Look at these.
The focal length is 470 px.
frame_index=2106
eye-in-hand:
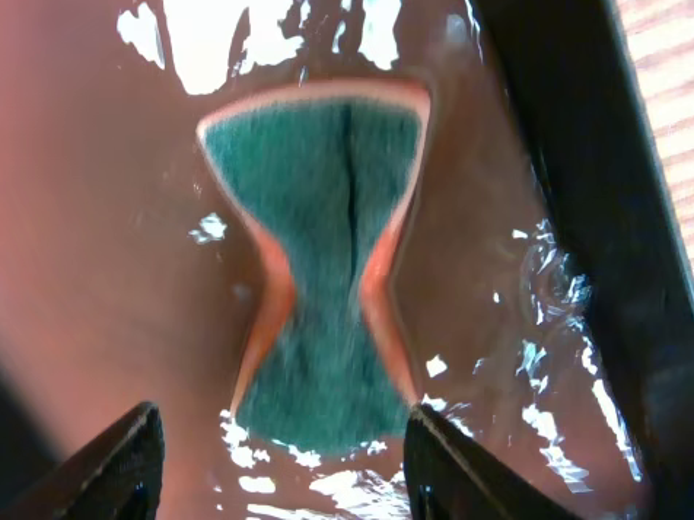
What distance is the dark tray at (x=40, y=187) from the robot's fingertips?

About 96 mm.

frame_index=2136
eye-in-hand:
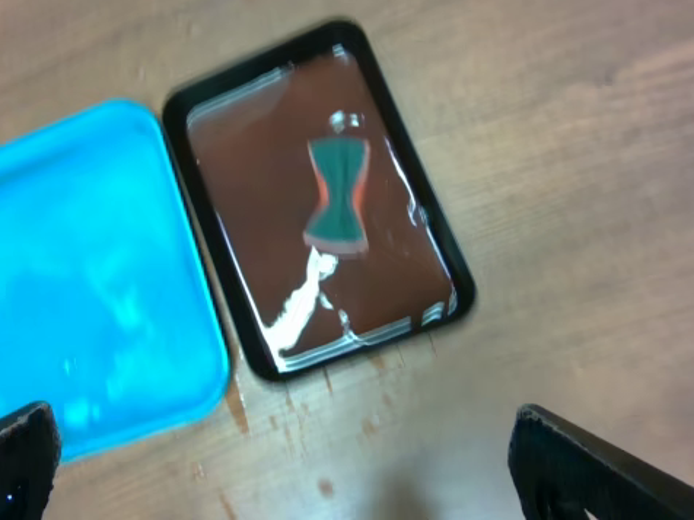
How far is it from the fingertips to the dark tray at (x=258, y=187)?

About 349 mm.

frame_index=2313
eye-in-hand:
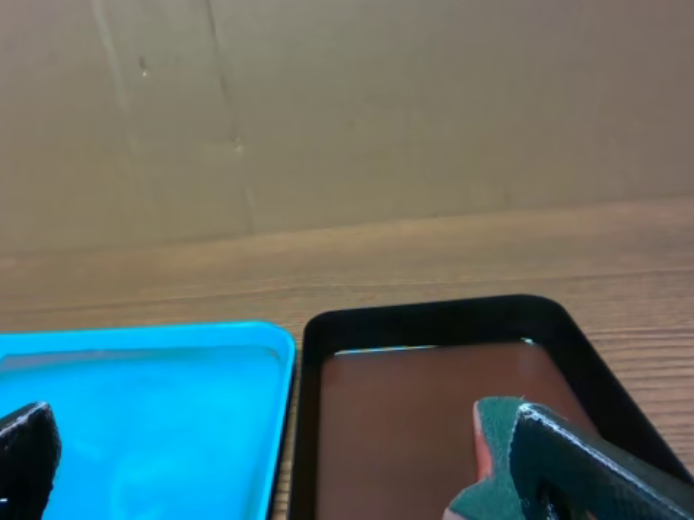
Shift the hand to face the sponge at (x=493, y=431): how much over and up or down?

126 mm right, 141 mm down.

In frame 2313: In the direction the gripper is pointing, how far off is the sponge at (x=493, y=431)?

About 141 mm.

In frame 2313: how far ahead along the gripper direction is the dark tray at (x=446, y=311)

About 243 mm.

